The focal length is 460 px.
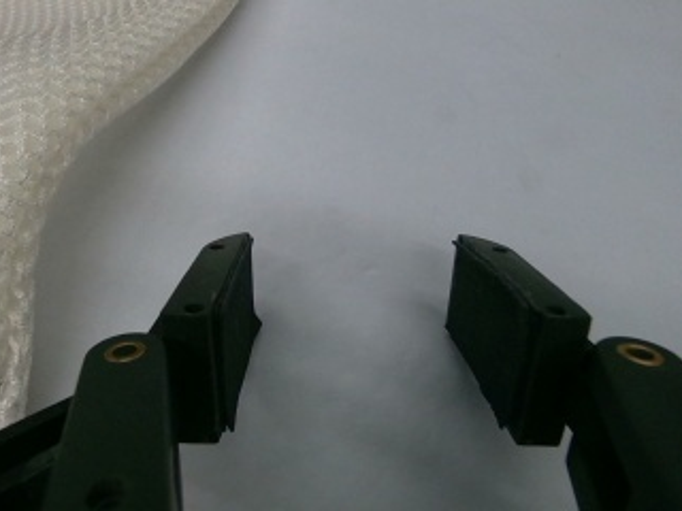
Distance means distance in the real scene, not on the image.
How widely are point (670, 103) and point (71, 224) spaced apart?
0.18 meters

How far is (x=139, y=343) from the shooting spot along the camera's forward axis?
6.5cm

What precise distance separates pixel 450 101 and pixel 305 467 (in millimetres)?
114

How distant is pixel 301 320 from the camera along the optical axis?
0.356 ft

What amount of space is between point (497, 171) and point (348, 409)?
0.08 metres

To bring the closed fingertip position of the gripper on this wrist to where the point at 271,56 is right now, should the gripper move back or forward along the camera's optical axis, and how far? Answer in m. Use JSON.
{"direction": "forward", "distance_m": 0.039}

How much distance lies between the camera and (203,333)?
65mm

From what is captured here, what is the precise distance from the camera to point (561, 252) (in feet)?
0.41

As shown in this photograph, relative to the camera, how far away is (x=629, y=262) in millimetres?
124

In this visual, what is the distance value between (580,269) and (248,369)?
3.41 inches

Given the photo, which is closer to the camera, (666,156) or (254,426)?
(254,426)

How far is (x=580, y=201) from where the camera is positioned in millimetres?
132

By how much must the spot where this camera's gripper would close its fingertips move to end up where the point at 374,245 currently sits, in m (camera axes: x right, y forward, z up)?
(0.007, 0.007, 0.009)

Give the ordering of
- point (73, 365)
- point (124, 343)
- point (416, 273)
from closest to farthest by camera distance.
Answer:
point (124, 343), point (73, 365), point (416, 273)

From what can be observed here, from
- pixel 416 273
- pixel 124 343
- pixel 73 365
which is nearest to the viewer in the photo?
pixel 124 343

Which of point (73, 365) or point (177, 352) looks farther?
point (73, 365)

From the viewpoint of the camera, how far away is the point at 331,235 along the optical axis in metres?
0.12

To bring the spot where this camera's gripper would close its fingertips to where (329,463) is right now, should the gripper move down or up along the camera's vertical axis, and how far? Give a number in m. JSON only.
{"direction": "down", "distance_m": 0.036}

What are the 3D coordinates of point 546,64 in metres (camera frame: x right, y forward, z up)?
(0.069, 0.159, 0.064)

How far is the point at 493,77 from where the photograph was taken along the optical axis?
15.4 centimetres

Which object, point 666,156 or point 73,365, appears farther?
point 666,156

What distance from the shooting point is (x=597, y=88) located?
155 mm

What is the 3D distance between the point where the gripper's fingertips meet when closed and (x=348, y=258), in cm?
0.7

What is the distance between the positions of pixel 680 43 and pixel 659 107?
0.04 meters

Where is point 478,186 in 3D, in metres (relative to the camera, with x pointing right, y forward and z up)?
(0.038, 0.132, 0.019)

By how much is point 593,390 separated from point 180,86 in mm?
135

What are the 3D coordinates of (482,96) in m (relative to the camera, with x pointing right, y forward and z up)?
(0.045, 0.150, 0.050)
